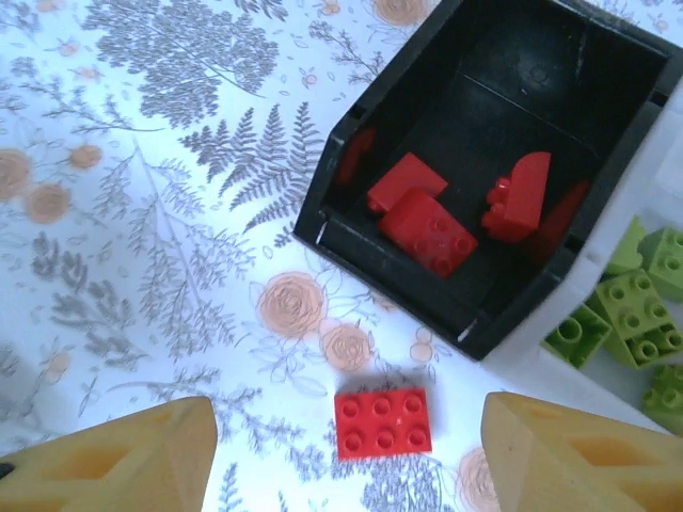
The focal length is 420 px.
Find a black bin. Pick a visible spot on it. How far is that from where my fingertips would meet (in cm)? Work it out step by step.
Where the fingertips would meet: pixel (349, 414), depth ≈ 9.3 cm
Black bin: pixel (598, 86), depth ≈ 23.4 cm
Ahead = object depth - fingertip depth = 23.4 - 9.3 = 14.1 cm
Right of the fingertips ≈ 14.3 cm
Down from the fingertips ≈ -13.1 cm
Straight-line distance = sqrt(ahead^2 + right^2 + down^2) = sqrt(14.1^2 + 14.3^2 + (-13.1)^2) = 24.0 cm
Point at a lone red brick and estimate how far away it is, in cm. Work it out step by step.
Location: (383, 422)
Edges: (336, 427), (429, 420)
Apparent size = sqrt((429 - 336)^2 + (427 - 420)^2) = 93 px
Real size ≈ 4.8 cm
Depth = focal length * real size / apparent size = 420 * 4.8 / 93 = 21.7 cm
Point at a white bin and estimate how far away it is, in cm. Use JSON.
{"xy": [598, 368], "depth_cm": 23.3}
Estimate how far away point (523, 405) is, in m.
0.082
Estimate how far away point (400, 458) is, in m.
0.224
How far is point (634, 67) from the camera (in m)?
0.214
